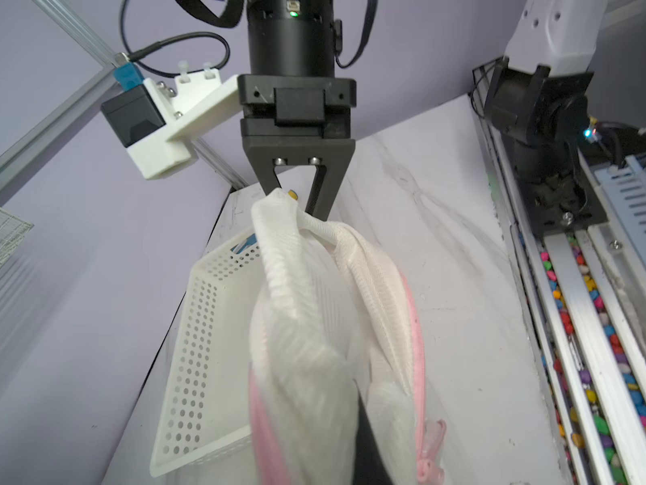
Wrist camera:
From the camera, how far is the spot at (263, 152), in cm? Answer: Its depth is about 16.4 centimetres.
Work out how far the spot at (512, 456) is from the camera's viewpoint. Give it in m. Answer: Close to 0.245 metres.
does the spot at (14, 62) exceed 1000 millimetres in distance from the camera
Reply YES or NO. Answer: NO
